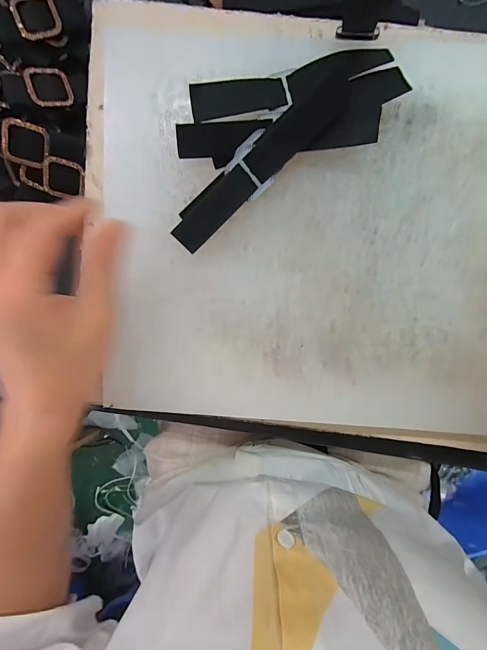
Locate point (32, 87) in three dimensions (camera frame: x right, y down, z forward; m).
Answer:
(-0.151, -0.170, 0.227)

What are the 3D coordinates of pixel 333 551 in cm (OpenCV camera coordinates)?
(6.3, 16.0, 22.3)

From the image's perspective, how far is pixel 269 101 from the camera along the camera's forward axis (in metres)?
0.201

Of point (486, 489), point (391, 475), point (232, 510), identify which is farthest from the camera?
point (486, 489)

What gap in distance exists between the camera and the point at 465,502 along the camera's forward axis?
1.030m

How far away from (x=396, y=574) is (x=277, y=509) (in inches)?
3.41

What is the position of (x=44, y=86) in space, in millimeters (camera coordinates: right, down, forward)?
(-145, -173, 230)

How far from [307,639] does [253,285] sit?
0.212 m

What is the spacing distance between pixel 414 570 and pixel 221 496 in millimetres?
147

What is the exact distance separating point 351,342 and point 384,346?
0.024m

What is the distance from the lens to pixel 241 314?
225 mm

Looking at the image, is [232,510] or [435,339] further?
[232,510]

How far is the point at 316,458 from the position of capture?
333mm

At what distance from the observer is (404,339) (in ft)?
0.729

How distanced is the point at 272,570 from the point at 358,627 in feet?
0.180

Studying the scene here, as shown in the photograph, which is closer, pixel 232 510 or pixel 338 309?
pixel 338 309

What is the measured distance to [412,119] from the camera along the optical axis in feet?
0.677

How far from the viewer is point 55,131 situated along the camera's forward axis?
0.242m

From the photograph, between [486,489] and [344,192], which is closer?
[344,192]

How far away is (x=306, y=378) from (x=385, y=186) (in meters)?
0.142

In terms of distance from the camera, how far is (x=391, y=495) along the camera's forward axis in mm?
320

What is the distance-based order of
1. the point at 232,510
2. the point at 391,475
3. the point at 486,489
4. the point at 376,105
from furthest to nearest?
the point at 486,489 > the point at 391,475 > the point at 232,510 > the point at 376,105

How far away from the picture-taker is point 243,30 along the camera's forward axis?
0.708 feet
